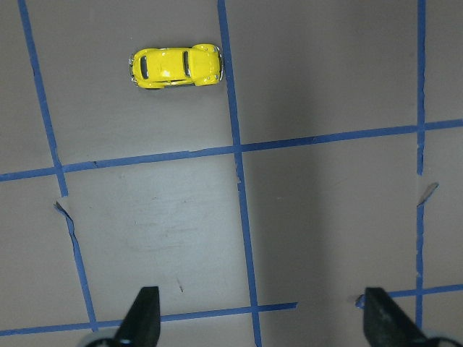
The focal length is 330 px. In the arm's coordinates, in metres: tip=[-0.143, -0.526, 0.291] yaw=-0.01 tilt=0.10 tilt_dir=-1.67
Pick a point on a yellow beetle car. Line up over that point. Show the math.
Yellow beetle car: at (156, 68)
Where the gripper would land: (244, 172)
Error right in the image ~ -0.105 m
Error up in the image ~ 0.133 m
Image right, in the arm's axes = (cos(yaw), sin(yaw)) = (cos(-0.01), sin(-0.01)) = (1.000, -0.010)
Image up, in the arm's axes = (-sin(yaw), cos(yaw)) = (0.010, 1.000)
Move = error right * image right + error up * image up = -0.105 * (1.000, -0.010) + 0.133 * (0.010, 1.000) = (-0.104, 0.134) m
Target = tip + move = (-0.143, -0.526) + (-0.104, 0.134) = (-0.247, -0.392) m
Distance to move = sqrt((-0.104)**2 + 0.134**2) = 0.170 m
Already lined up (within 0.02 m)? 0.170 >= 0.02, so no
